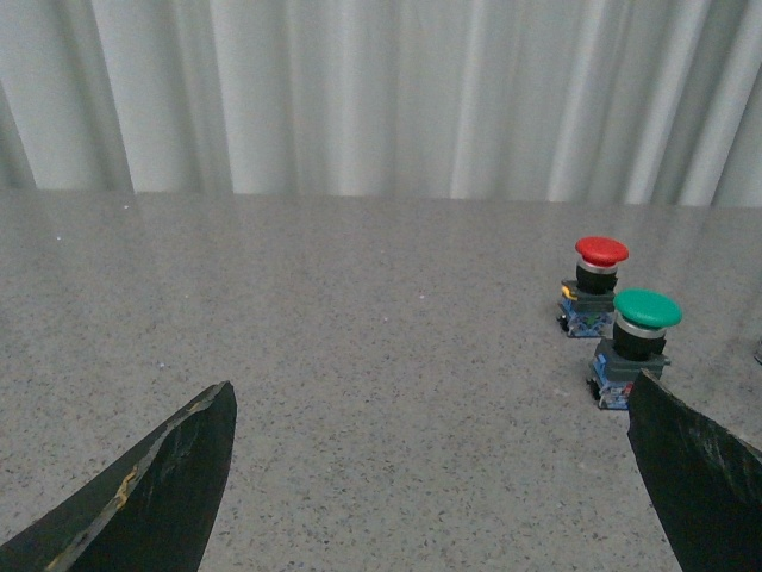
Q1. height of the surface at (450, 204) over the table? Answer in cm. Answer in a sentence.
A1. Relative to the table, the height of the surface at (450, 204) is 0.0 centimeters.

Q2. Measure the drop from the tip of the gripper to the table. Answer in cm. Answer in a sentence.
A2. To bring its tips level with the table, the hand must descend 15.3 centimeters.

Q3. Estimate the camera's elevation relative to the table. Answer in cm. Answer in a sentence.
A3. The camera is 22.1 centimeters above the table.

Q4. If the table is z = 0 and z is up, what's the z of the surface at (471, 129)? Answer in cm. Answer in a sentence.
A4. Measured up from the table, the surface at (471, 129) is at 10.0 centimeters.

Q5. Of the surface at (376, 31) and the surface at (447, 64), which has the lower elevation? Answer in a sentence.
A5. Of the surface at (376, 31) and the surface at (447, 64), the surface at (447, 64) is lower.

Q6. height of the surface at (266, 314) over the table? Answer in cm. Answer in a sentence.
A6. The surface at (266, 314) is 0.0 centimeters above the table.

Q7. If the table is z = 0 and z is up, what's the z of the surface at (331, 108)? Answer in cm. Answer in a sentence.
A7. The surface at (331, 108) is 12.1 centimeters above the table.

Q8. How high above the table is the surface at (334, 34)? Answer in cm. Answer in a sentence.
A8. Relative to the table, the height of the surface at (334, 34) is 21.1 centimeters.

